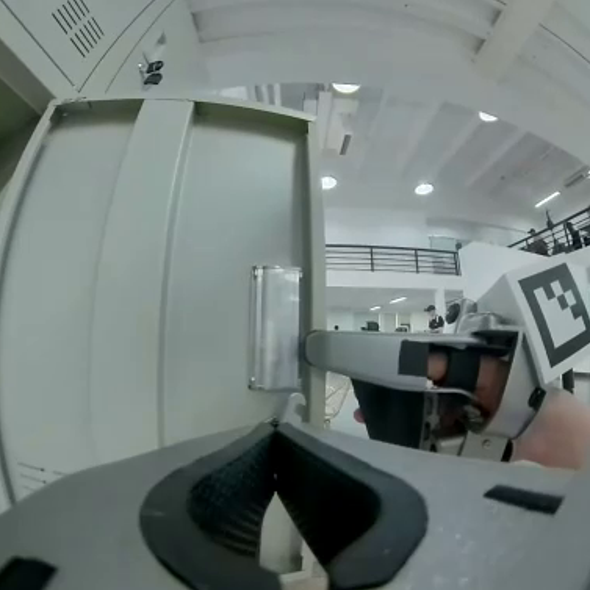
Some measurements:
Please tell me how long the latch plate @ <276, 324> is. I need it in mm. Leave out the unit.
97
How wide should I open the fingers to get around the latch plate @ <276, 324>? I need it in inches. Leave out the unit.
1.5
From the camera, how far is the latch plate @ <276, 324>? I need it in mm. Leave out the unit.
178
